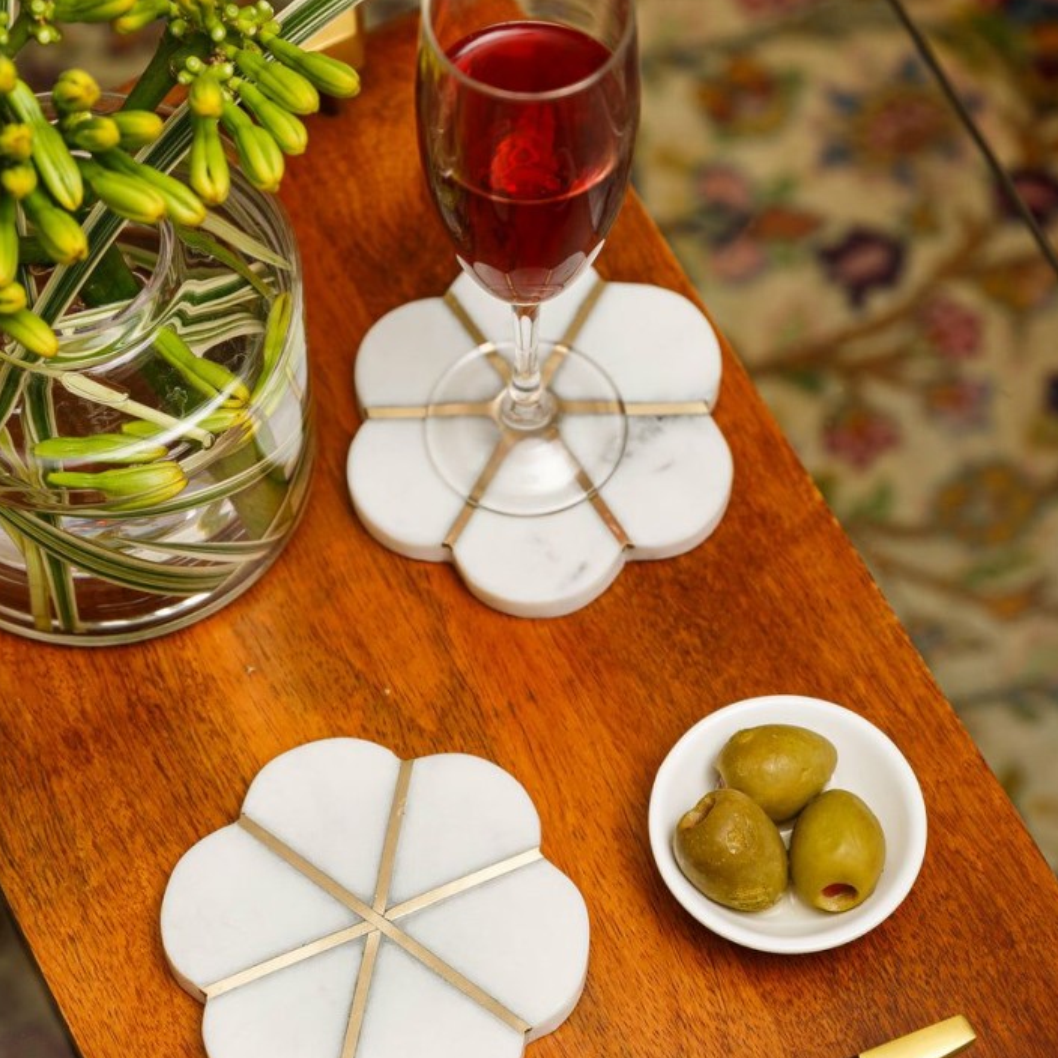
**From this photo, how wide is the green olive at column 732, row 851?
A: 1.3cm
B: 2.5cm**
B

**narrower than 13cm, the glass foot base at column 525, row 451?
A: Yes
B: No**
A

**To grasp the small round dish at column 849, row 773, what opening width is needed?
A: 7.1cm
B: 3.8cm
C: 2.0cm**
A

